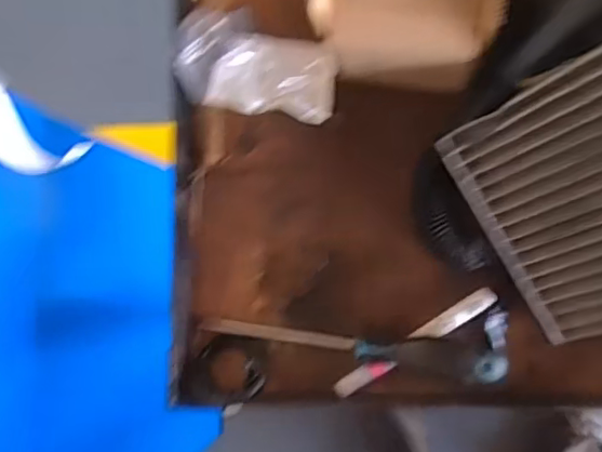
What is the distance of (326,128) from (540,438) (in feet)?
3.237

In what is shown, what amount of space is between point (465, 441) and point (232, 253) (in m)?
0.956

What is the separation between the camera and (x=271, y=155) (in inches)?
22.30

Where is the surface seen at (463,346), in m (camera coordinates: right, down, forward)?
(0.132, 0.098, 0.532)

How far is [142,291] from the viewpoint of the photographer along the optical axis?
2.706ft

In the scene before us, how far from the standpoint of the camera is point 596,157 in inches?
17.50

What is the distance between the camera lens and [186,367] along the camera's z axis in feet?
1.782

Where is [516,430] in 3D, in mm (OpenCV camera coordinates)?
(431, 411, 1305)

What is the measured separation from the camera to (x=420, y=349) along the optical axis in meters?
0.545

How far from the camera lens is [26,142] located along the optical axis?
23.53 inches

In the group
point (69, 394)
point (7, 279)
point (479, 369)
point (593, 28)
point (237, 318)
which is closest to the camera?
point (593, 28)

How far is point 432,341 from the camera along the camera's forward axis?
1.770ft

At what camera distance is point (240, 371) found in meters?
0.549

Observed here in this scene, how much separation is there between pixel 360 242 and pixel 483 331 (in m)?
0.125

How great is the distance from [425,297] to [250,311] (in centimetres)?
14.9

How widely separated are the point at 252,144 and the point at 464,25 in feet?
0.660

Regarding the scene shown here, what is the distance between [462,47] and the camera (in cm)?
46.6

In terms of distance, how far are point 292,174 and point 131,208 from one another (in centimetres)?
32.5

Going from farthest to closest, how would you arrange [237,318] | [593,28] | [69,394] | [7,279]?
[69,394] > [7,279] > [237,318] > [593,28]

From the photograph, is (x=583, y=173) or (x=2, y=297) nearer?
(x=583, y=173)

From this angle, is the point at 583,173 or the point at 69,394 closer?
the point at 583,173

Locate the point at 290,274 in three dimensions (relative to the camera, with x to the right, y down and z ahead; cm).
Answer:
(-0.9, 4.2, 57.0)
